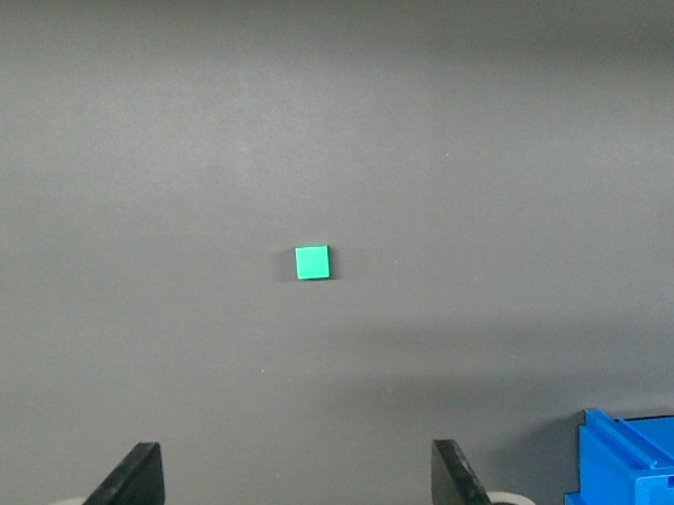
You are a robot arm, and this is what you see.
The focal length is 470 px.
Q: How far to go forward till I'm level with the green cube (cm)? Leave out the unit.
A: 38.2
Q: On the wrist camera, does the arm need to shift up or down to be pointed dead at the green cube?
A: up
